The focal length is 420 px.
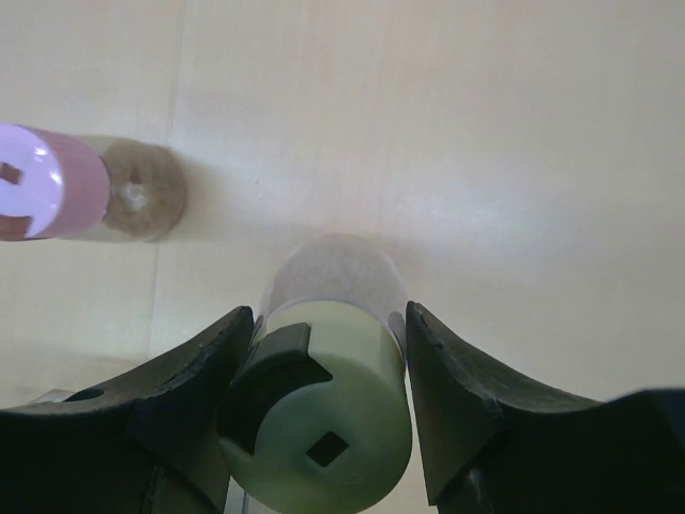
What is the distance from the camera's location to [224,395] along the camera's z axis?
106 millimetres

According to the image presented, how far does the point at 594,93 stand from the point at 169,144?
25.7 cm

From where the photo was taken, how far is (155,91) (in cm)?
25.1

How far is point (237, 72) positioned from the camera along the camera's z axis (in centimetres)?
24.9

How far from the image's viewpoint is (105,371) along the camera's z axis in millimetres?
277

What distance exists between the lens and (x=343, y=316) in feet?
0.379

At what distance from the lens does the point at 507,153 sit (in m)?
0.255

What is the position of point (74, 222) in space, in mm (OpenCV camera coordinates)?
(-105, -15, 163)

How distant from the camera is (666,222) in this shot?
0.261 metres

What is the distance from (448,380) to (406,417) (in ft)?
0.084

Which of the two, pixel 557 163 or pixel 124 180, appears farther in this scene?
pixel 557 163

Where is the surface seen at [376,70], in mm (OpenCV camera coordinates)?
(19, -112, 249)

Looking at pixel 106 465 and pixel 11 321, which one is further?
pixel 11 321

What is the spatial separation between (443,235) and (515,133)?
74 millimetres

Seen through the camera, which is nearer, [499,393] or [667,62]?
[499,393]

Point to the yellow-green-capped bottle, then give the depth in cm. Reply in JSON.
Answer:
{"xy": [321, 412], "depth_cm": 10.0}

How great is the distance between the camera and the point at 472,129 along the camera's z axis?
25.3cm

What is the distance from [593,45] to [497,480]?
0.898ft
